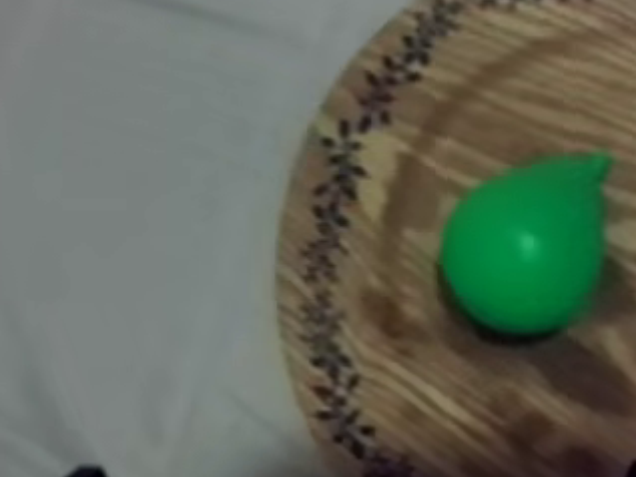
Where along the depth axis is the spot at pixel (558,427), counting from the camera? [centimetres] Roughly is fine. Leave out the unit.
35
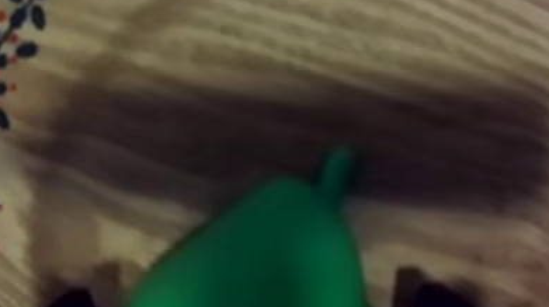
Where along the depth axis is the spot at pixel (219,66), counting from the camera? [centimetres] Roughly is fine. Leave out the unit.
17
